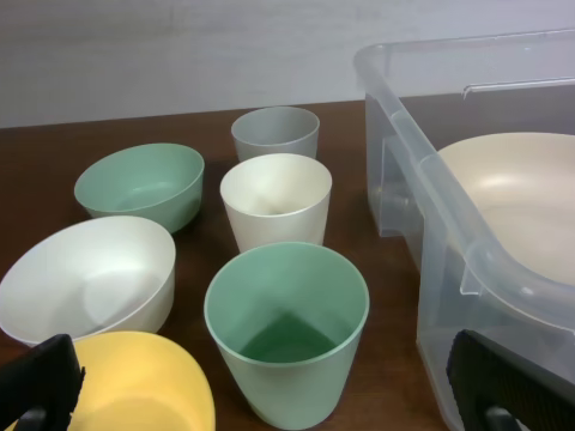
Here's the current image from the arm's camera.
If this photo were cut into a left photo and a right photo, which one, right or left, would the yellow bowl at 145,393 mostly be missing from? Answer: right
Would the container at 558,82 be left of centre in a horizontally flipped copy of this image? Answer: yes
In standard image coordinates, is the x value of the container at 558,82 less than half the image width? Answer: no
